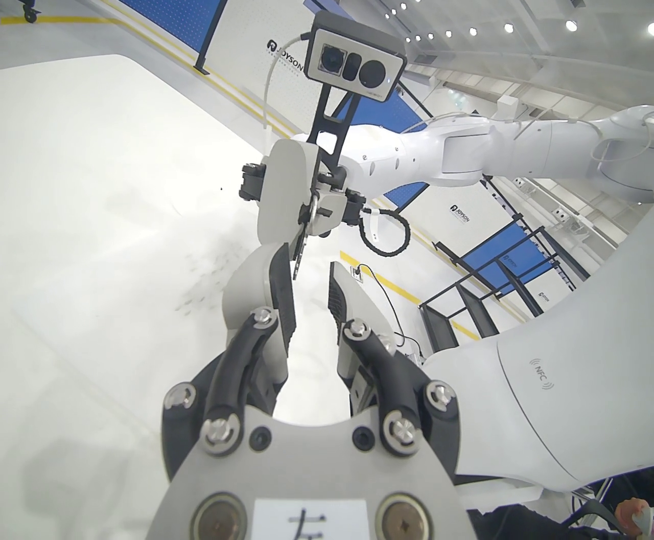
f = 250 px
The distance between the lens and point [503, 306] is 4424 mm.
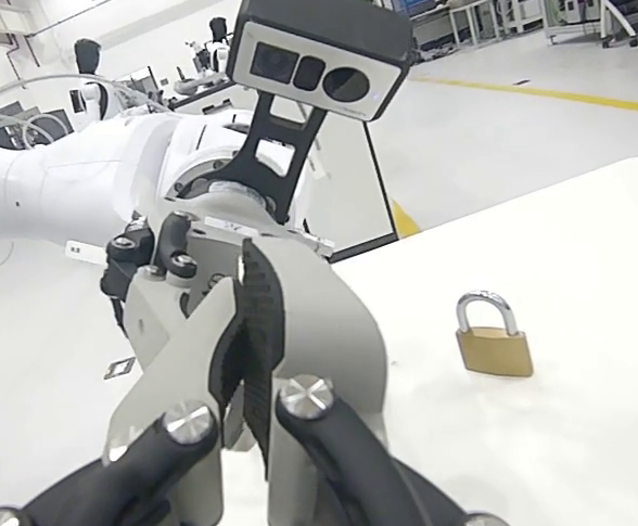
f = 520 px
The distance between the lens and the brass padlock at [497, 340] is 374 mm.
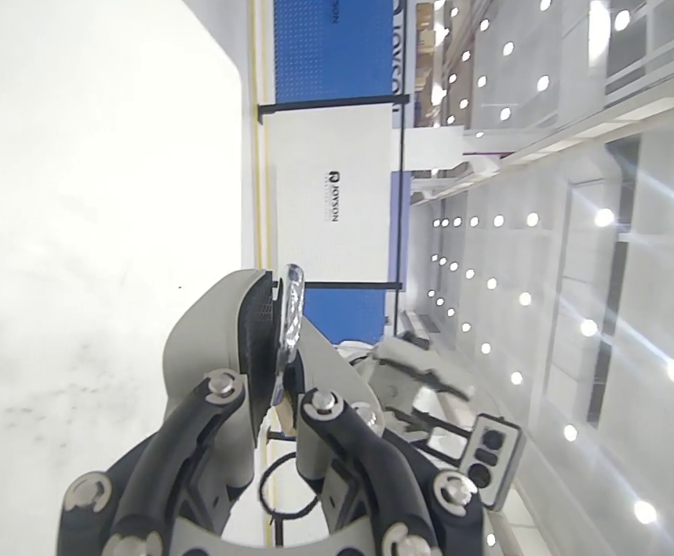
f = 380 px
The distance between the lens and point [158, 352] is 377 mm.
